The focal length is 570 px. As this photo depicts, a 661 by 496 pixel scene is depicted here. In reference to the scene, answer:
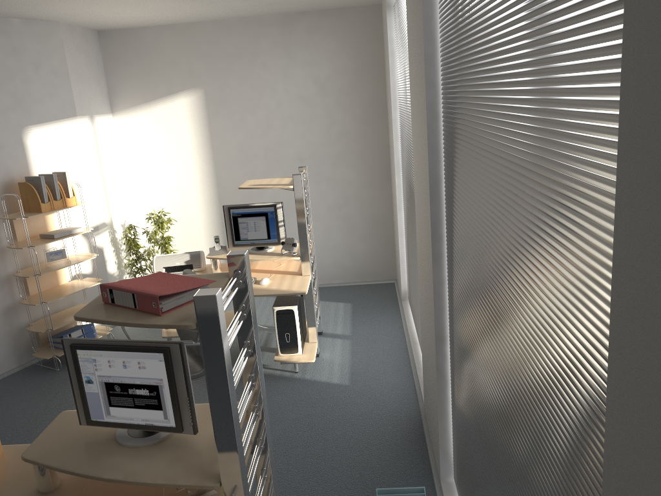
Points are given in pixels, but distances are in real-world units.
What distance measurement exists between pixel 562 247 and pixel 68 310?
5.21 m

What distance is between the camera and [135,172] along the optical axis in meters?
6.42

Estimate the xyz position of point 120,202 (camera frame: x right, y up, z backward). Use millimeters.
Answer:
(-2324, 503, -6330)

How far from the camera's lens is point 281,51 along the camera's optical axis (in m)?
6.02

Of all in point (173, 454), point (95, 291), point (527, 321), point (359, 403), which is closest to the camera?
point (527, 321)

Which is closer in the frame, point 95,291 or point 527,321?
point 527,321

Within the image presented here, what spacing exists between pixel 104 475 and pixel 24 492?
461 millimetres

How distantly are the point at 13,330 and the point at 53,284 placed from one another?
1.71 ft

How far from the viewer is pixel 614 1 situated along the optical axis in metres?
0.83

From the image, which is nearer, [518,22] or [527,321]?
[518,22]

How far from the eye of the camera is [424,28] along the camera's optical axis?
2534 mm

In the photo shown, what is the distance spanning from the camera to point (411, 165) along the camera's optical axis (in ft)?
14.3

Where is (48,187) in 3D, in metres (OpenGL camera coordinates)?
(-2.43, 0.52, -4.92)

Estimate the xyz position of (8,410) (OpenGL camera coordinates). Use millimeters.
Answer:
(-2479, -1251, -4410)

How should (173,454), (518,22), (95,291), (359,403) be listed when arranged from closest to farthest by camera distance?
(518,22) → (173,454) → (359,403) → (95,291)

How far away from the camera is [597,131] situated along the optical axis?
0.91 meters

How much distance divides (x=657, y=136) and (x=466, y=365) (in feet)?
6.27

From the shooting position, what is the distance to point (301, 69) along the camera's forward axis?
6.05 meters

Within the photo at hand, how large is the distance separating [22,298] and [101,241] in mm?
1002

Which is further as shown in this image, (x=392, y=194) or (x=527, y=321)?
(x=392, y=194)

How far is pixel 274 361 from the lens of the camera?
457 cm

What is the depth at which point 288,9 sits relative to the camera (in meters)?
5.68

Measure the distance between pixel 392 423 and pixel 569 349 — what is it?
9.36ft
